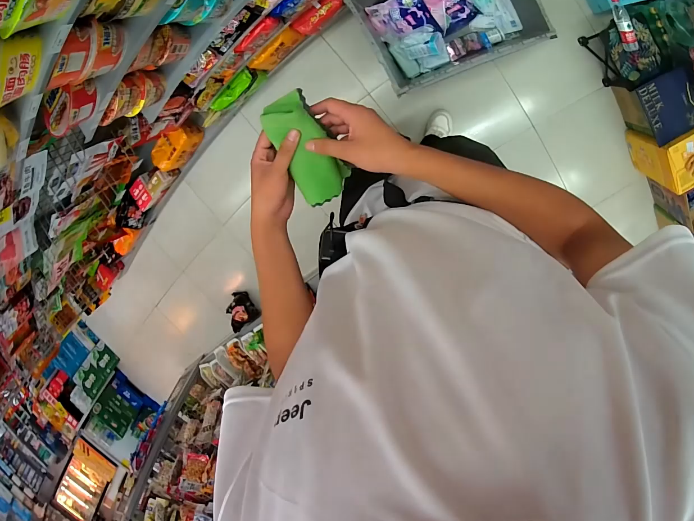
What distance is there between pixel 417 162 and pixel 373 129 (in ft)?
0.224

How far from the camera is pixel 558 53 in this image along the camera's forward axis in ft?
3.325

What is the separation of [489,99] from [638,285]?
4.286ft

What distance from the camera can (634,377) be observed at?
0.425 feet

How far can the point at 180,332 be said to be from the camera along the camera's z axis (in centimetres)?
223.8

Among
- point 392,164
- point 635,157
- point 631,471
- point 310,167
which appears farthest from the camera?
point 635,157

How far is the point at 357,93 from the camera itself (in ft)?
4.415

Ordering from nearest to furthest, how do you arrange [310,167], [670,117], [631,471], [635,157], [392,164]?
[631,471]
[392,164]
[310,167]
[670,117]
[635,157]

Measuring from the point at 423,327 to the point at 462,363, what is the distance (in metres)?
0.048

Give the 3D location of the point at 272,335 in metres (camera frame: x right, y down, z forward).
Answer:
(-0.102, 0.099, 0.450)

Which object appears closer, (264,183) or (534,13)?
(264,183)

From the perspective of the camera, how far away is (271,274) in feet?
1.513

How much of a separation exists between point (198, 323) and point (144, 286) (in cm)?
46.2

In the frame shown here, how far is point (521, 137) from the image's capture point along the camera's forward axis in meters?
1.251

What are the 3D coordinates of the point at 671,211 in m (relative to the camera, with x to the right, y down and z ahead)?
(1.424, -0.242, 1.019)

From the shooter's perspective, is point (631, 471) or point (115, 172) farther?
point (115, 172)

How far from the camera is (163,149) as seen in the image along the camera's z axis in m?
1.272

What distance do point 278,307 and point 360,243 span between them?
0.144 meters

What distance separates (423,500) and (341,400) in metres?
0.097

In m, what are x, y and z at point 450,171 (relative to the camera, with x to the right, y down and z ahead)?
(0.112, -0.100, 0.361)

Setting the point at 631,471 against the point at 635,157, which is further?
the point at 635,157

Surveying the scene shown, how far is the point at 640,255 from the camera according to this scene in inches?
7.73

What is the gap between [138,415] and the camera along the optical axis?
2520 millimetres
